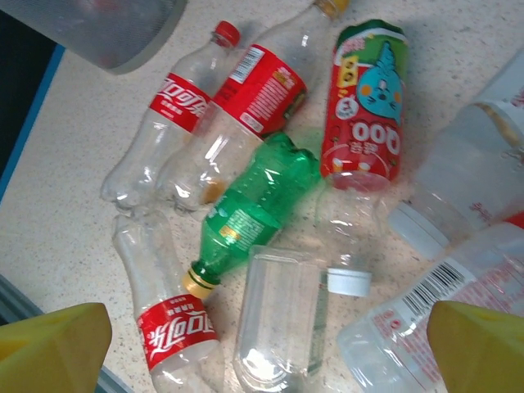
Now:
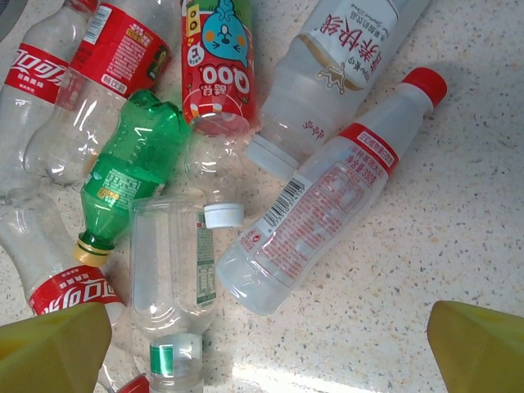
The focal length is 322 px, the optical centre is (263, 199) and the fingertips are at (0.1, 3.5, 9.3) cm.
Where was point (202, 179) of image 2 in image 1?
[330, 236]
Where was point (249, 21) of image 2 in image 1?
[405, 76]
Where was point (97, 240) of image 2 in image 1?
[207, 272]
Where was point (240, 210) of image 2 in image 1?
[368, 280]
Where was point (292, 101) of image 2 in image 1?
[459, 177]
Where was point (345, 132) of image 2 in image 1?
[518, 219]
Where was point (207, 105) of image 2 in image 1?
[352, 162]
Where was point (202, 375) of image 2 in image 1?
out of view
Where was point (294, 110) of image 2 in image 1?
[459, 187]
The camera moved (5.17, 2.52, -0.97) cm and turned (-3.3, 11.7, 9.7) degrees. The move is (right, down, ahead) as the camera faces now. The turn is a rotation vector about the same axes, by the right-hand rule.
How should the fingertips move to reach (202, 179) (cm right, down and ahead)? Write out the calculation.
Same point in image 1: (330, 236)
Lens distortion: small
Corrected for the turn = (330, 236) rotated by (3.3, -11.7, -9.7) degrees = (267, 211)
Shift in x = 267 - 202 = 65 px
Pixels from centre = 267 - 263 = 4 px
Depth = (focal length * move right - pixels from centre * move ahead) / shift = (322 * 5.17 - 4 * (-0.97)) / 65 = (1664.74 - (-3.88)) / 65 = 1668.62 / 65 = 25.7 cm
Right of the camera = (x - centre x) * depth / focal length = (202 - 263) * 25.7 / 322 = -4.9 cm
Down from the camera = (y - centre y) * depth / focal length = (179 - 199) * 25.7 / 322 = -1.6 cm
Offset = (right, down, depth) - fingertips = (-4.9, -1.6, 25.7) - (0.1, 3.5, 9.3) = (-5.0, -5.1, 16.4) cm
If I closed now, would that point be between the fingertips? no
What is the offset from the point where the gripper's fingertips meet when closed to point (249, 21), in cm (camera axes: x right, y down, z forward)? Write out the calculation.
Same point in image 1: (405, 76)
Lens distortion: small
Corrected for the turn = (405, 76) rotated by (3.3, -11.7, -9.7) degrees = (312, 46)
Shift in x = 312 - 249 = 63 px
Pixels from centre = 312 - 263 = 49 px
Depth = (focal length * move right - pixels from centre * move ahead) / shift = (322 * 5.17 - 49 * (-0.97)) / 63 = (1664.74 - (-47.53)) / 63 = 1712.27 / 63 = 27.2 cm
Right of the camera ≈ -1.2 cm
Down from the camera ≈ -15.3 cm
Offset = (right, down, depth) - fingertips = (-1.2, -15.3, 27.2) - (0.1, 3.5, 9.3) = (-1.3, -18.8, 17.9) cm
If I closed now, would that point be between the fingertips? no
